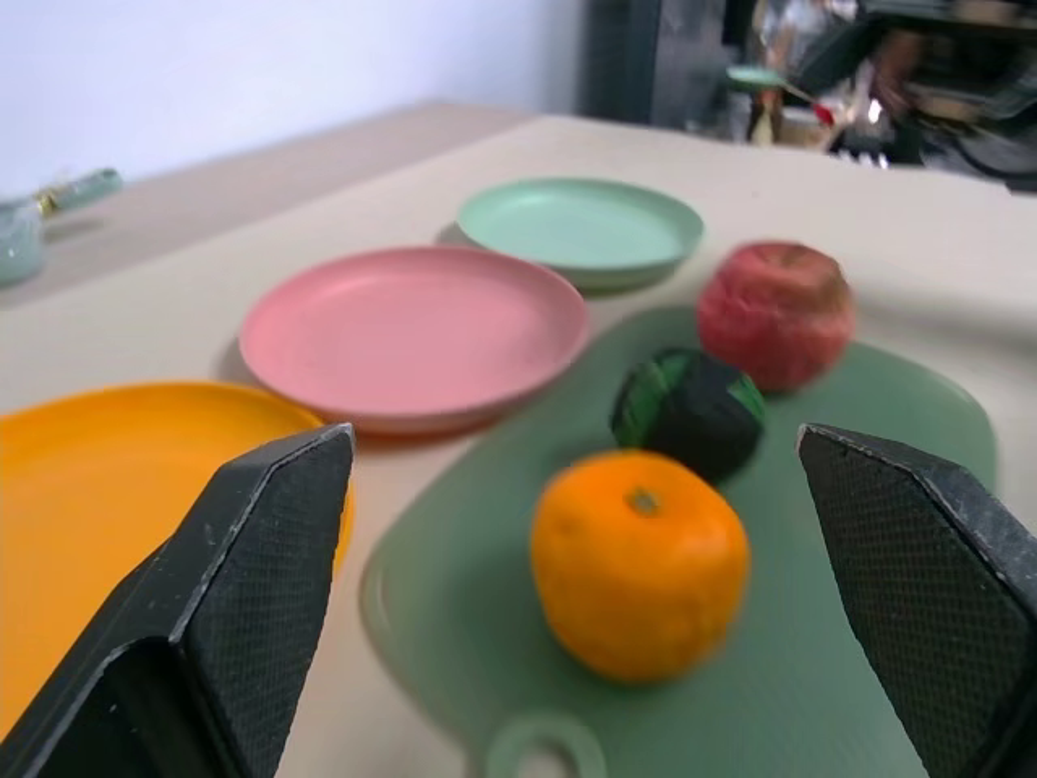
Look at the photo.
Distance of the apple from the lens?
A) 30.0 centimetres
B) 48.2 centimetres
A
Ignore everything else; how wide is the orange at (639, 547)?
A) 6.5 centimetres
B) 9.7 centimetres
A
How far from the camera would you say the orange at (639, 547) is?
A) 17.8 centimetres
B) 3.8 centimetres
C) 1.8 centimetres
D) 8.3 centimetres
A
